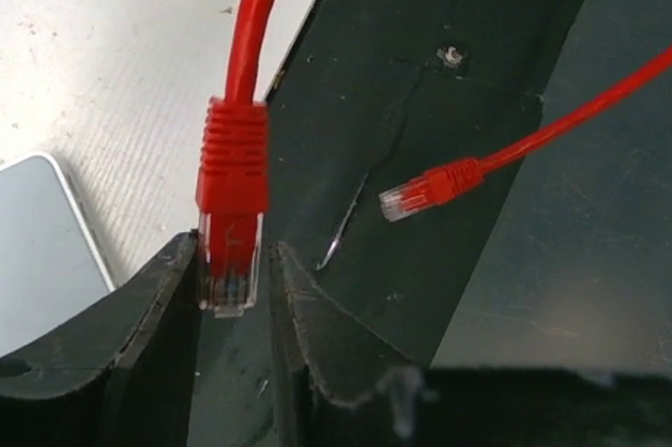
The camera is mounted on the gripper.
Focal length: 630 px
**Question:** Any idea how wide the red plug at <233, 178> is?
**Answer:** Roughly 1.3 centimetres.

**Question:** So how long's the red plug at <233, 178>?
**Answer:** About 4.3 centimetres.

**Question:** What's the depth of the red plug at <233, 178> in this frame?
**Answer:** About 12.2 centimetres.

